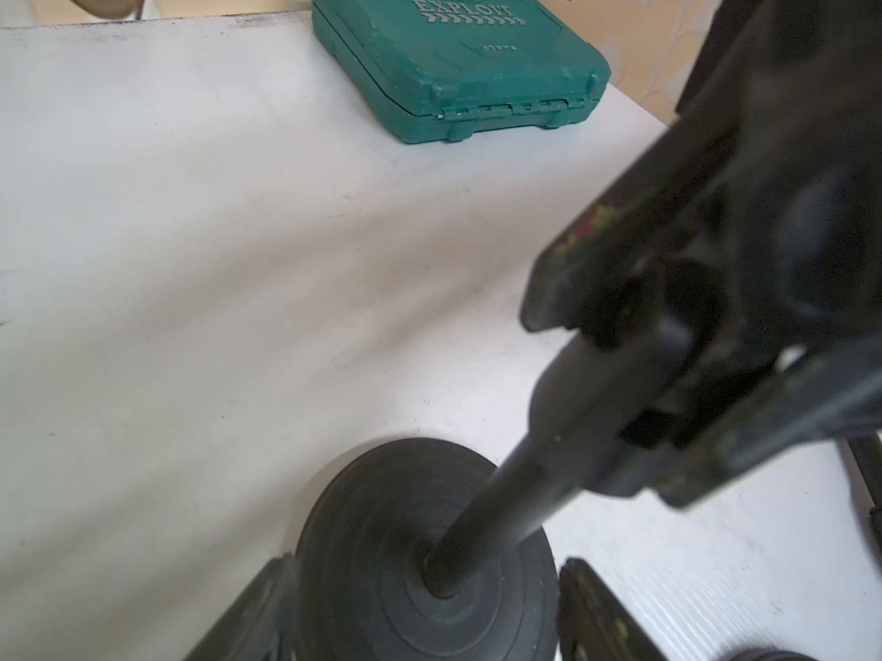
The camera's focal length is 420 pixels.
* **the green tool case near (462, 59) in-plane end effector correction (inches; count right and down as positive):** +1.0, -4.9
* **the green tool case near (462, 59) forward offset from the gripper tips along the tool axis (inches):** 12.9
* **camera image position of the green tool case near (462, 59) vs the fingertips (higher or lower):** higher
